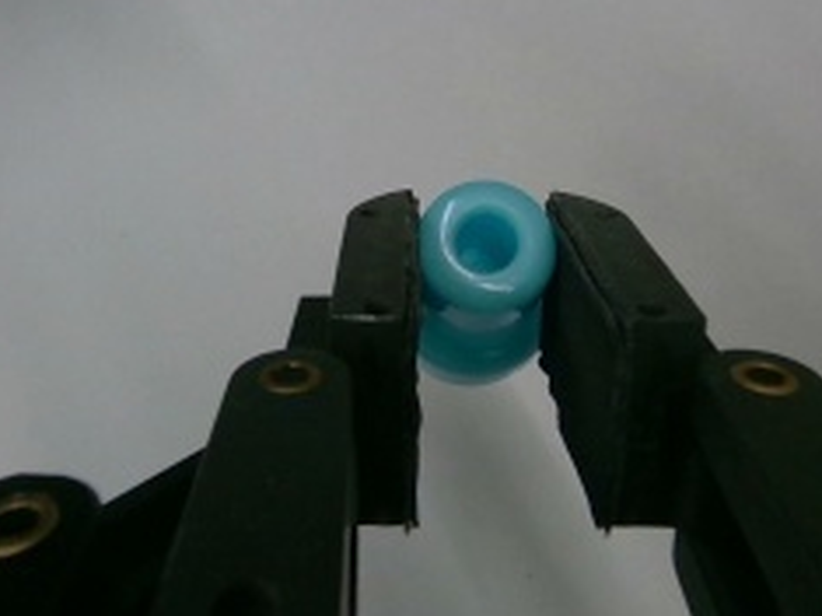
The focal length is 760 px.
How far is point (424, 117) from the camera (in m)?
0.191
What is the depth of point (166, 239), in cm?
18.5
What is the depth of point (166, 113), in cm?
20.2
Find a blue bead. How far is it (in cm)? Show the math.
Pixel: (484, 225)
Edge pixels: (487, 183), (487, 379)
Size in the image = 379 - 183 = 196 px
True size ~ 2.5 cm
Distance = focal length * true size / size in the image = 760 * 2.5 / 196 = 9.7 cm
